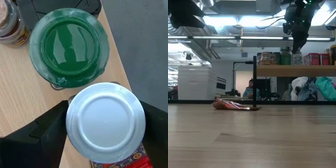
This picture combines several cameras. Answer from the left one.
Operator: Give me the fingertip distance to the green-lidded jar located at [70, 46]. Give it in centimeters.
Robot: My estimate: 5.1 cm.
